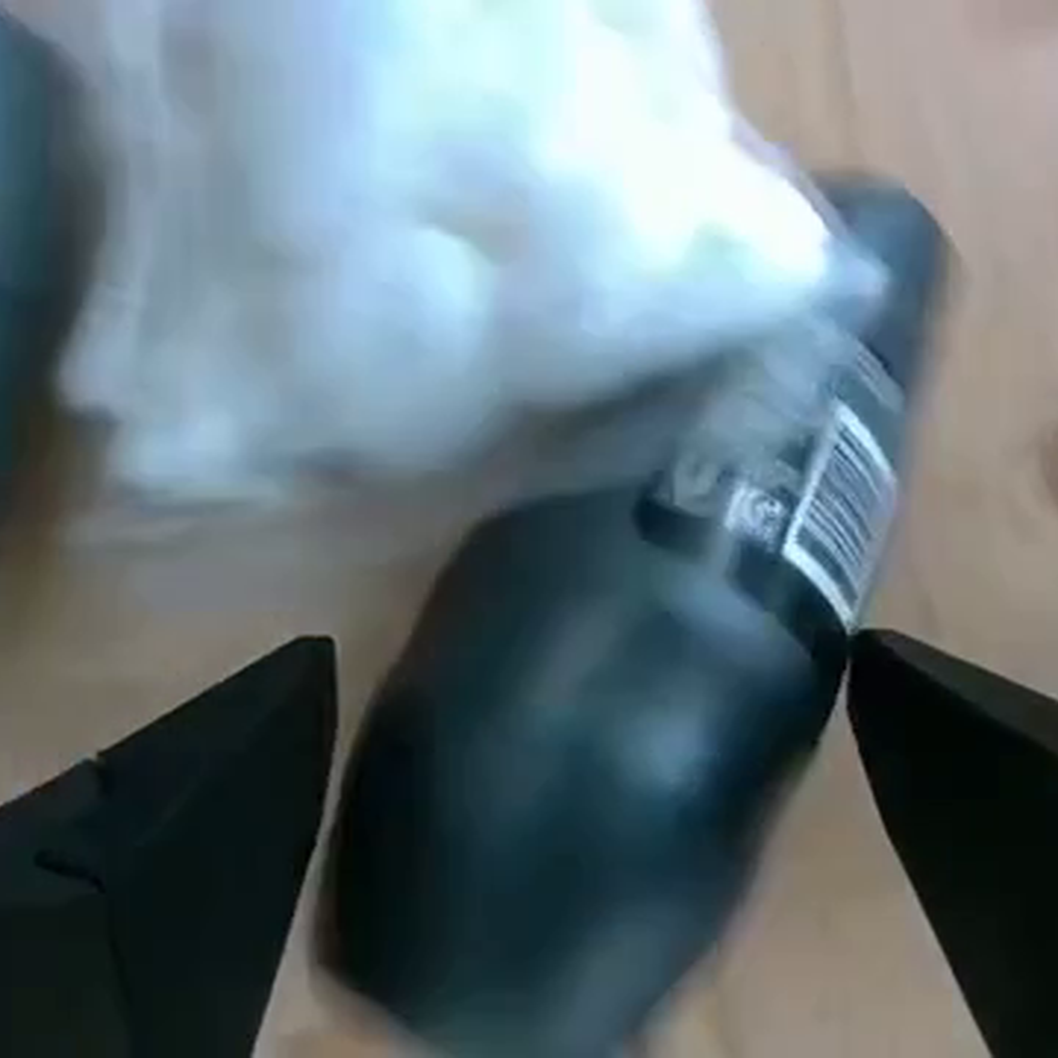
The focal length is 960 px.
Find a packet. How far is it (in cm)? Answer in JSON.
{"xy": [445, 265], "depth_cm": 10.2}
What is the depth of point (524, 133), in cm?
10.0
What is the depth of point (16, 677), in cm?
12.6
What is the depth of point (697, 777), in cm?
9.4
